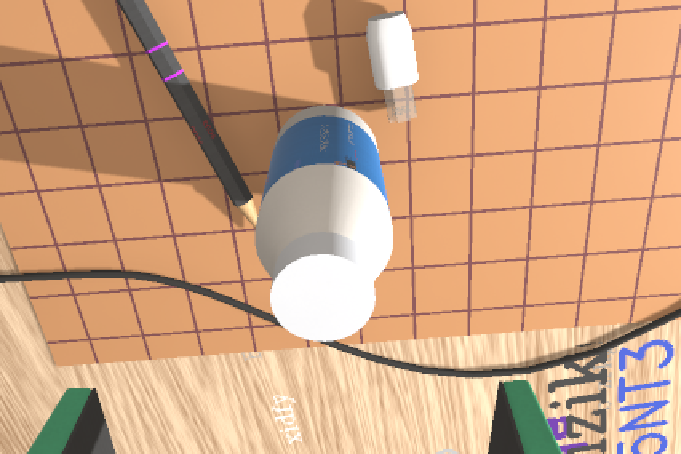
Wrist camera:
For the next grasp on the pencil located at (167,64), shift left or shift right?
Left, that's it.

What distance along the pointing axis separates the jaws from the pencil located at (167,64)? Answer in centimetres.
Close to 16.2cm.

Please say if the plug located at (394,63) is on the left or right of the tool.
Looks like right.

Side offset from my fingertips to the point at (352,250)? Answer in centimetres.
Around 1.1cm right.

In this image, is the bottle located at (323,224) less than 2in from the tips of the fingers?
No

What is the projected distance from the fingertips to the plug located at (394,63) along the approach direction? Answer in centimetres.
I'd say 15.8cm.

